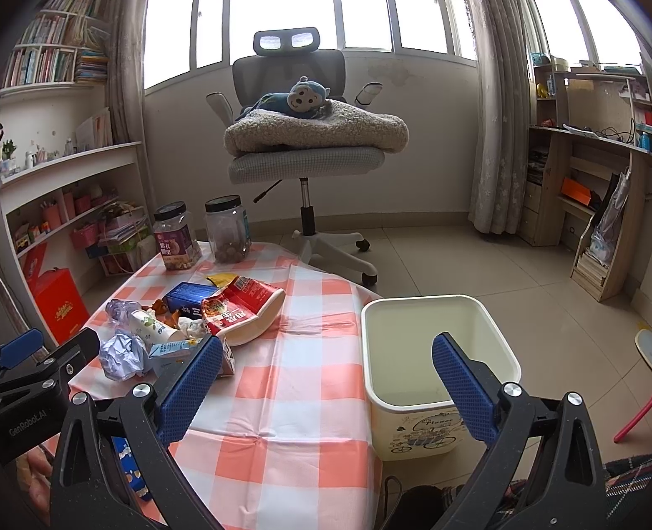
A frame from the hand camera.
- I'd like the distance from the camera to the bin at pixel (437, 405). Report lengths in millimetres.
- Around 247 millimetres
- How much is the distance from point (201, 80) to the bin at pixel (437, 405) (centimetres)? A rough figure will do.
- Around 174 centimetres
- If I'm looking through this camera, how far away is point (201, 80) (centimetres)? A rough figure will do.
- Around 109 centimetres
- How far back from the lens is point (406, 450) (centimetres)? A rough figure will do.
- Around 35 centimetres
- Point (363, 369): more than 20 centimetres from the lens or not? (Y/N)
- Y
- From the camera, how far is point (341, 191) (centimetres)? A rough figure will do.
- Around 144 centimetres
